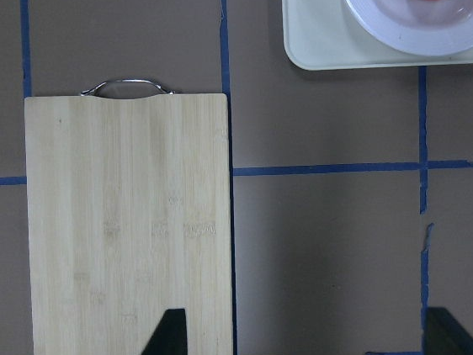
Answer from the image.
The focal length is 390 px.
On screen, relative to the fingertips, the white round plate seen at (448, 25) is higher.
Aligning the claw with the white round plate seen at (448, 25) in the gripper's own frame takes 20 centimeters right and 21 centimeters up.
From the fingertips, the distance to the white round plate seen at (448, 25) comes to 45 centimeters.
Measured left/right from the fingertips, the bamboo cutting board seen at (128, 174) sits 19 centimeters left.
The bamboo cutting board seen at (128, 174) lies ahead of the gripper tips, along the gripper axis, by 31 centimeters.
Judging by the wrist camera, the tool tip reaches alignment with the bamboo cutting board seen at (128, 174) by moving up.
